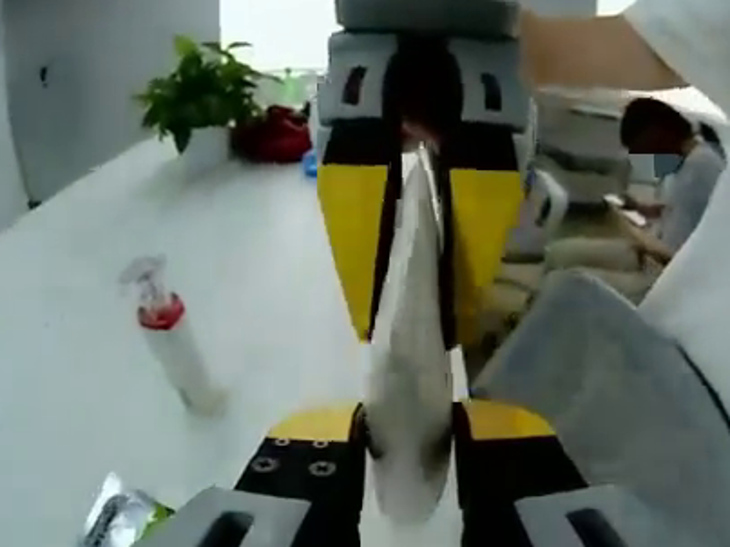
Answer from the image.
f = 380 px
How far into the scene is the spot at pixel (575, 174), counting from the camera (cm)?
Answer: Depth: 205.0 cm.
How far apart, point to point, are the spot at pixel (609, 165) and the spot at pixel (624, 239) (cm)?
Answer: Approximately 136.2 cm.
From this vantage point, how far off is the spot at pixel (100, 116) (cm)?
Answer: I'd say 214.7 cm.
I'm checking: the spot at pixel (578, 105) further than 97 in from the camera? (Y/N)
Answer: N.
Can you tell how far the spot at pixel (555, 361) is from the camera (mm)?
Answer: Somewhere near 286 mm.
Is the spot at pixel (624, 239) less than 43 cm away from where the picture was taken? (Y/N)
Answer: N.
